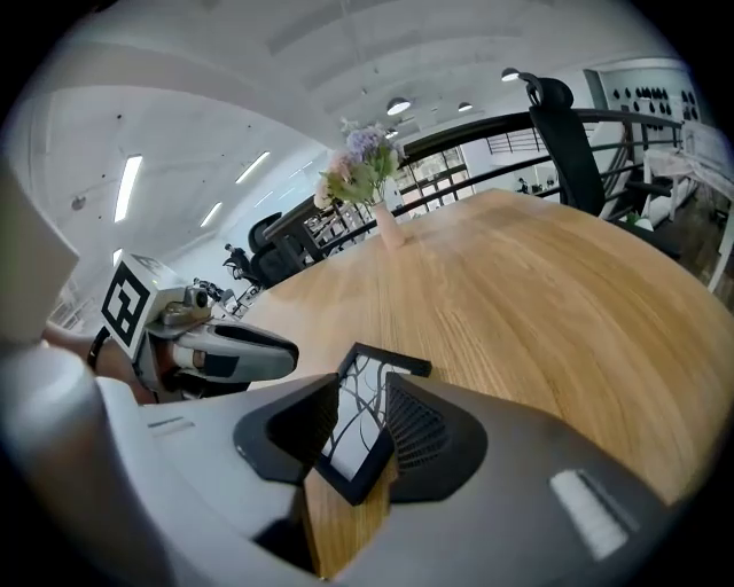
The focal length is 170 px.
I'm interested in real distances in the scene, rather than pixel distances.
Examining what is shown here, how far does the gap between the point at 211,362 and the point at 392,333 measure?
21.4cm

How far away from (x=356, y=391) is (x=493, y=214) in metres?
0.493

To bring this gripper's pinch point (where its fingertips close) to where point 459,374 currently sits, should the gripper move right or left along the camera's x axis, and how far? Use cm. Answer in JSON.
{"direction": "right", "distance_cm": 10.3}

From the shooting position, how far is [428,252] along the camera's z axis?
37.1 centimetres

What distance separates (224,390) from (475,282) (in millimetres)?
331

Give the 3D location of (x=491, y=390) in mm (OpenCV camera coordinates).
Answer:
(116, 92, 126)

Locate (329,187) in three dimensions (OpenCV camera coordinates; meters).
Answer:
(-0.089, -0.257, 0.387)

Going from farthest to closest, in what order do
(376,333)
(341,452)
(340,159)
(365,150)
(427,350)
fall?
(340,159)
(365,150)
(376,333)
(427,350)
(341,452)

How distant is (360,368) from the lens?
211mm

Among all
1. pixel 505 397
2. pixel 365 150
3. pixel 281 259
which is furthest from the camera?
pixel 281 259

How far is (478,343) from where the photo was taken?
0.168 meters

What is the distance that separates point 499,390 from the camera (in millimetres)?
122

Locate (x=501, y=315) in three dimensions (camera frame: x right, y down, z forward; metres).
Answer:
(0.163, 0.030, 0.175)

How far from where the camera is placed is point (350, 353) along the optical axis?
235mm

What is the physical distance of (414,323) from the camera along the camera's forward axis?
23.9 cm

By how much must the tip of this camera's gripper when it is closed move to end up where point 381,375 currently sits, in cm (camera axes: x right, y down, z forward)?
(2.5, 4.5, 8.2)

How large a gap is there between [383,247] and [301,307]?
0.310 meters

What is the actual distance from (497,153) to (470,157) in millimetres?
1172

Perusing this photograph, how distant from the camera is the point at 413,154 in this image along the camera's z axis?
56.5cm

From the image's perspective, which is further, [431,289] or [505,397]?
[431,289]

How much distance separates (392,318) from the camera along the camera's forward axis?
0.269m

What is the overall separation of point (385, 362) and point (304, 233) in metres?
0.783

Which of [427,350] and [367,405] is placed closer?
[367,405]

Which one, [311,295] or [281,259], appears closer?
[311,295]

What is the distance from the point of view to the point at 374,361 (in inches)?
8.22

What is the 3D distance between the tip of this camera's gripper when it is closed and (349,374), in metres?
0.120

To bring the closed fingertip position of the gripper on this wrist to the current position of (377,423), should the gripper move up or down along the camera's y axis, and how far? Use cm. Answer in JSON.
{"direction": "down", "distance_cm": 7.9}
